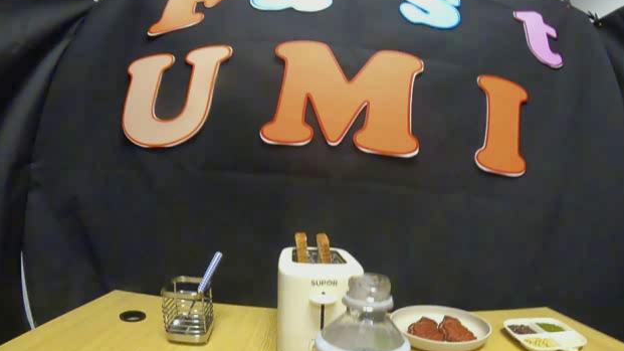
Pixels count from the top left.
What is the distance between the camera and point 125,282, in centimetres? Tell me briefly. Answer: I'd estimate 65.8 cm.
What's the depth of the round plate located at 442,329 in this frame, in centimetres? Tell me briefly. Answer: It's roughly 42.9 cm from the lens.
how far away is the small divided dish located at 545,335 from the camera in this shot
(in centimetres) Tell me briefly. Answer: Roughly 38.1 cm from the viewpoint.
how far between the small divided dish located at 545,335 and the round plate located at 442,329
(in centimetres) Tell me briefly. Answer: They're about 19.1 cm apart.
Depth reading at point 239,65, in centimetres? Tell me briefly. Answer: Maybe 70.7 cm.
Estimate, in the real 3D scene, the distance from point 546,286 to point 125,282. (in centimetres) Tell me briefly. Answer: approx 105.9 cm
I'm wondering how far the white toaster located at 310,304 is from point 140,128. (in centimetres) Tell me briefly. Answer: Just about 60.7 cm.
